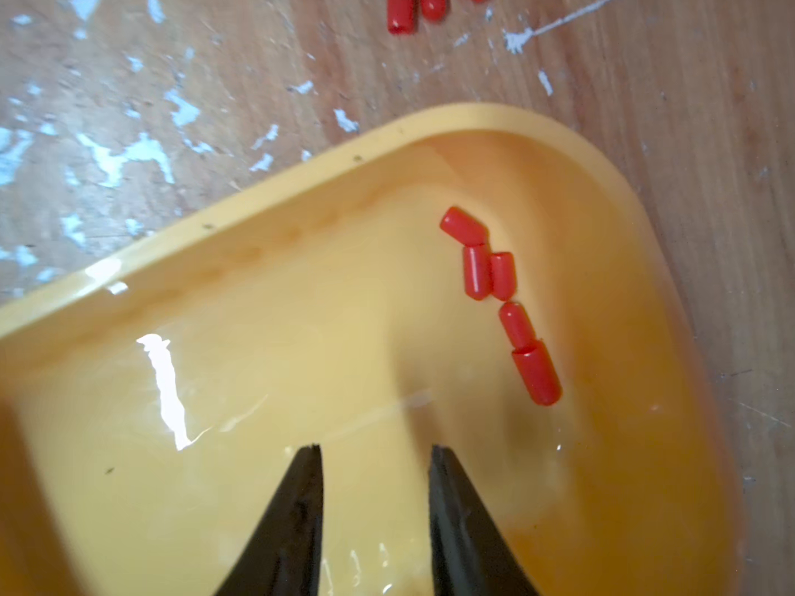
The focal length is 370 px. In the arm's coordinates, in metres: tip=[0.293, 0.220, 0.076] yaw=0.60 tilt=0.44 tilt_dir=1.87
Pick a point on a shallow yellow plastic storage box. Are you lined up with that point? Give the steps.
Shallow yellow plastic storage box: pixel (83, 437)
Spot straight below the gripper: (369, 387)
Gap right in the image ≈ -0.111 m
Gap up in the image ≈ -0.015 m
Image right, in the arm's axes = (cos(yaw), sin(yaw)) = (cos(0.60), sin(0.60)) = (0.825, 0.565)
Image up, in the arm's axes = (-sin(yaw), cos(yaw)) = (-0.565, 0.825)
Move = gap right × image right + gap up × image up = -0.111 × (0.825, 0.565) + (-0.015) × (-0.565, 0.825) = (-0.083, -0.075) m
Target = tip + move = (0.293, 0.220) + (-0.083, -0.075) = (0.210, 0.145) m
Distance to move = √((-0.083)² + (-0.075)²) = 0.112 m
Lined up (within 0.02 m)? 0.112 ≥ 0.02, so no
